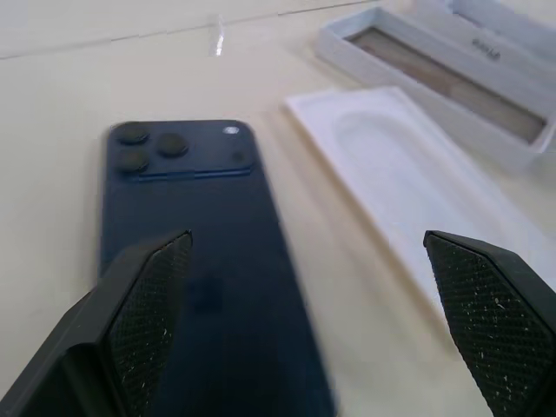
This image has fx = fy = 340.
> Pixel x=236, y=152 nearer to the lens than pixel x=526, y=343? (Y/N)
N
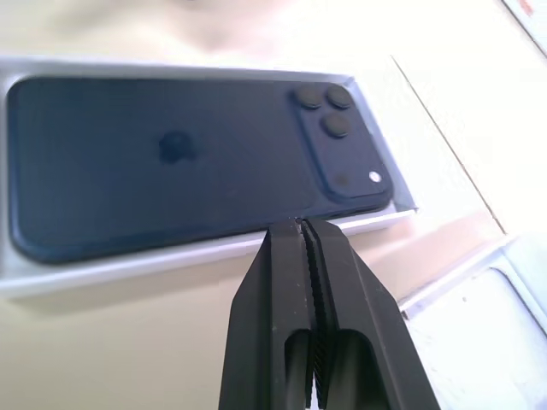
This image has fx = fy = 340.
> Pixel x=20, y=208 nearer to the lens than pixel x=302, y=113? (Y/N)
Y
